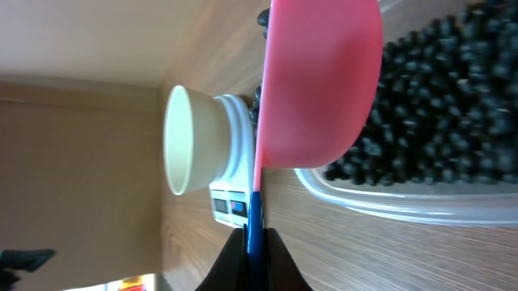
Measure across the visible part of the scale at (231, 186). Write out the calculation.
Physical size ≈ 21.5 cm
Edge pixels: (228, 224), (236, 96)
Size in the image = √((236 - 228)² + (224 - 96)²) = 128 px
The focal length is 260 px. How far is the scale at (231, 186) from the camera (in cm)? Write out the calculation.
Distance from the camera = focal length × physical size / size in the image = 260 × 21.5 / 128 = 43.7 cm
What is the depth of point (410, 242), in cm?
19.5
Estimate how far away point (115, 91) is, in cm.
106.5
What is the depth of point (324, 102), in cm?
8.9
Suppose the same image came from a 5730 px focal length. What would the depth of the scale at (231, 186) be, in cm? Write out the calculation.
Distance from the camera = focal length × physical size / size in the image = 5730 × 21.5 / 128 = 962.5 cm
